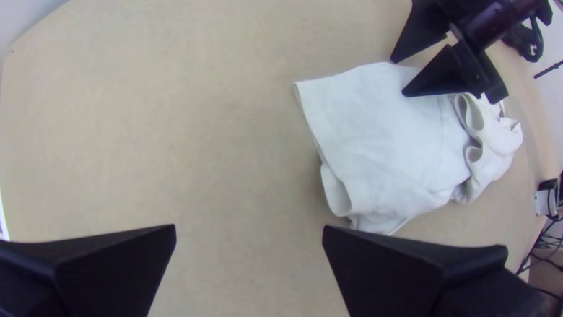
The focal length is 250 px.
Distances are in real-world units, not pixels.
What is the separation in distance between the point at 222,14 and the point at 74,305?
319mm

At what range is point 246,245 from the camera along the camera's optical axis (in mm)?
226

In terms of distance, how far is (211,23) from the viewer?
0.866ft

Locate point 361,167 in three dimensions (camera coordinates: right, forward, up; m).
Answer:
(0.065, 0.196, -0.007)

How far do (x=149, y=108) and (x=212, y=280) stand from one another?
0.625 feet

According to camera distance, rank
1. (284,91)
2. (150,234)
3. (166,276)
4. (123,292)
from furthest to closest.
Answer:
(284,91) → (166,276) → (150,234) → (123,292)

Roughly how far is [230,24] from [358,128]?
0.192 m

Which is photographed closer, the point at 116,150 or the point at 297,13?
the point at 116,150

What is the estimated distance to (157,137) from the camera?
231mm

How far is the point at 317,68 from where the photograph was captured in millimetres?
271

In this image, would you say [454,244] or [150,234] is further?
[454,244]

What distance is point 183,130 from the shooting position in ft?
0.776

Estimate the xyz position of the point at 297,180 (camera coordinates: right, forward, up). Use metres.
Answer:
(0.016, 0.244, -0.022)

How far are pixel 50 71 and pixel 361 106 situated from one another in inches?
16.35

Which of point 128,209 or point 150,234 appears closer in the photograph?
point 150,234

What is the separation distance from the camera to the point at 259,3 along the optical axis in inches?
10.99

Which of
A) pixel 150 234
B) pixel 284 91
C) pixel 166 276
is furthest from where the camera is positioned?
pixel 284 91

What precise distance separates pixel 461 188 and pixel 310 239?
225 millimetres

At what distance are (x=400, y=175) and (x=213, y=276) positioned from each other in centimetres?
19.5

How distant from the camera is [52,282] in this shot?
1.17 inches

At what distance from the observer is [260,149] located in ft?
0.801

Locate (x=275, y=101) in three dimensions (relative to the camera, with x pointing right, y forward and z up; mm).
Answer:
(-6, 256, 59)

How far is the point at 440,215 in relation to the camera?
26.5 cm
